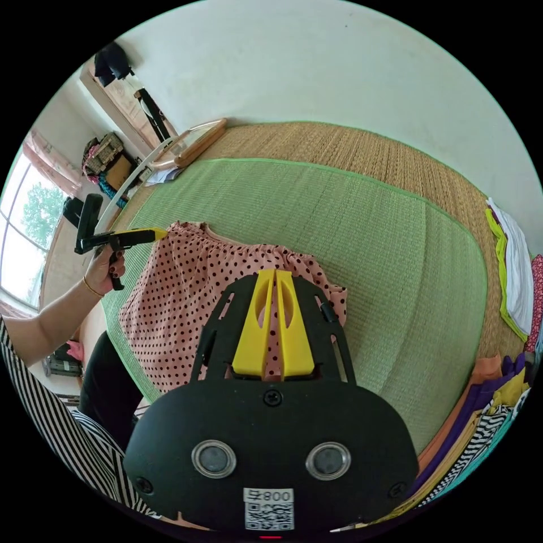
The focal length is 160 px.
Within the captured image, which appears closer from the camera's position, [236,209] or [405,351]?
[405,351]

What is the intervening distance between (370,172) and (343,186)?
10.1 centimetres

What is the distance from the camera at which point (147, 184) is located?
63.3 cm

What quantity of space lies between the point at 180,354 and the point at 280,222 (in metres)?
0.336

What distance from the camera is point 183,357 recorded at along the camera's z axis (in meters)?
0.254

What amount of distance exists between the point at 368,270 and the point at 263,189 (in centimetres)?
30.9

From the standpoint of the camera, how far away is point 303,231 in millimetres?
305

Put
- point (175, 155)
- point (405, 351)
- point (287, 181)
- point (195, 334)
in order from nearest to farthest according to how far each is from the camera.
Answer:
point (405, 351) → point (195, 334) → point (287, 181) → point (175, 155)

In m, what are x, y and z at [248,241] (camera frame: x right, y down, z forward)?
(-0.052, -0.075, 0.329)

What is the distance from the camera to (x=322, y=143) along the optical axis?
0.380 m

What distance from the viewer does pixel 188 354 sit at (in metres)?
0.255

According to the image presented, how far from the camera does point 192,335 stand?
269 mm

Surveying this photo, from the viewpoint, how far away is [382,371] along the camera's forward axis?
18.8 centimetres

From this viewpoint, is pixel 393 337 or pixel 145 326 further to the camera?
pixel 145 326

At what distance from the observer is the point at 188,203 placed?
44.1 centimetres

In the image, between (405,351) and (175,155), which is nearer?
(405,351)

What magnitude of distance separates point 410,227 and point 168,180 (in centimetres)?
89.2

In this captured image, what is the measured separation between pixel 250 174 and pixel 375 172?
13.59 inches

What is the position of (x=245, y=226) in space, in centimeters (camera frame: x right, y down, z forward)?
(-6.2, -11.2, 34.4)

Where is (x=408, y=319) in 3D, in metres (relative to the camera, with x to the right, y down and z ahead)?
(0.223, 0.070, 0.201)

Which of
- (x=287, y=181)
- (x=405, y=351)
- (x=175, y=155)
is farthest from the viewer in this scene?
(x=175, y=155)

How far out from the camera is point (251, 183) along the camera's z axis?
38.8 centimetres

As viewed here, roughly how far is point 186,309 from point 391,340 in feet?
1.227
